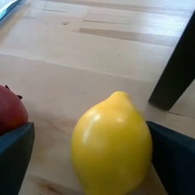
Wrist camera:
Prompt: How far off are the gripper fingertips from the stand @ [193, 49]?
A. 0.6 cm
B. 6.6 cm
C. 3.0 cm
D. 1.4 cm
Response: B. 6.6 cm

Prompt: What is the distance that the fingertips are from the yellow lemon @ [111, 143]?
A. 5.0 cm
B. 2.9 cm
Response: B. 2.9 cm

